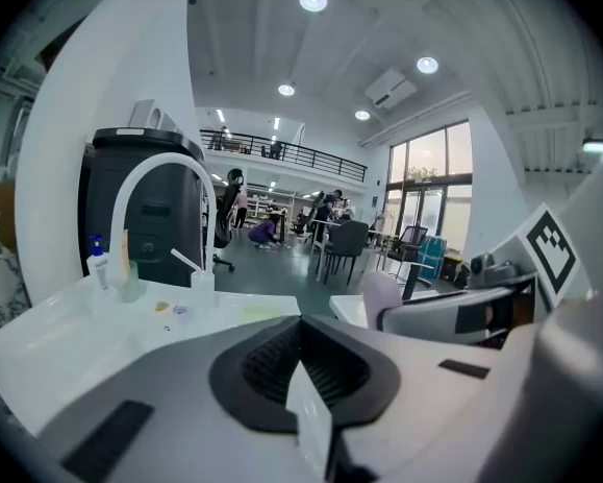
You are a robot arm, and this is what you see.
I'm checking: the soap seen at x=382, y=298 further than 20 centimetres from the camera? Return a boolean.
false
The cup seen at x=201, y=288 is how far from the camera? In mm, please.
312 millimetres
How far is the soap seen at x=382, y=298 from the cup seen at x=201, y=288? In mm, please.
358 millimetres
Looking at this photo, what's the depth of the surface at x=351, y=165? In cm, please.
577.6 centimetres
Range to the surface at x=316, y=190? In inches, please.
231.8 inches
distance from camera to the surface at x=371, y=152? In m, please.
5.631 metres
